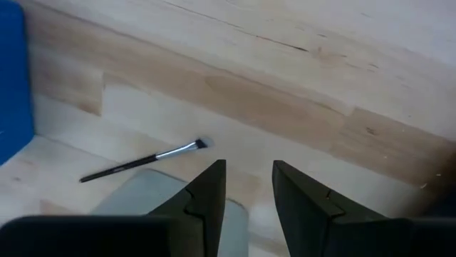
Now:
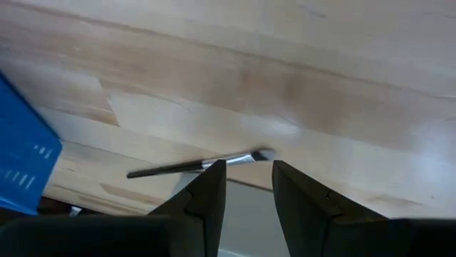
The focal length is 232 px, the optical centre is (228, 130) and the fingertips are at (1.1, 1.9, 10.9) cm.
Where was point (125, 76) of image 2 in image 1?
[123, 71]
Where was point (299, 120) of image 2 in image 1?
[236, 114]
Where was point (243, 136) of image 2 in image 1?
[192, 126]
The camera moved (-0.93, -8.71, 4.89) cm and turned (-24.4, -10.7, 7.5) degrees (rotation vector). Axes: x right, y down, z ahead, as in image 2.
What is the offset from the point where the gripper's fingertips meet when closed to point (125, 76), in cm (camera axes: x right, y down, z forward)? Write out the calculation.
In image 1: (123, 71)
Lens distortion: small
Corrected for the turn = (123, 71) rotated by (24.4, 10.7, -7.5) degrees = (141, -30)
Disparity in y = -30 - 76 = -106 px
Pixels from centre = -30 - 130 = -160 px
Depth = (focal length * move down - pixels from centre * move ahead) / disparity = (232 * (-8.71) - (-160) * 4.89) / (-106) = (-2020.72 - (-782.4)) / (-106) = -1238.32 / (-106) = 11.7 cm
Right of the camera = (x - centre x) * depth / focal length = (125 - 228) * 11.7 / 232 = -5.2 cm
Down from the camera = (y - centre y) * depth / focal length = (76 - 130) * 11.7 / 232 = -2.7 cm
From the fingertips = (right, down, depth) - fingertips = (-5.2, -2.7, 11.7) - (1.1, 1.9, 10.9) = (-6.3, -4.6, 0.8) cm
If I closed now, would that point be between the fingertips? no
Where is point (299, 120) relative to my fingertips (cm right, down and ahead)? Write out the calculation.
In image 1: (236, 114)
Lens distortion: small
Corrected for the turn = (236, 114) rotated by (24.4, 10.7, -7.5) degrees = (275, -1)
Disparity in y = -1 - 120 = -121 px
Pixels from centre = -1 - 130 = -131 px
Depth = (focal length * move down - pixels from centre * move ahead) / disparity = (232 * (-8.71) - (-131) * 4.89) / (-121) = (-2020.72 - (-640.59)) / (-121) = -1380.13 / (-121) = 11.4 cm
Right of the camera = (x - centre x) * depth / focal length = (299 - 228) * 11.4 / 232 = 3.5 cm
Down from the camera = (y - centre y) * depth / focal length = (120 - 130) * 11.4 / 232 = -0.5 cm
From the fingertips = (right, down, depth) - fingertips = (3.5, -0.5, 11.4) - (1.1, 1.9, 10.9) = (2.4, -2.4, 0.5) cm
If I closed now, would that point be between the fingertips? no
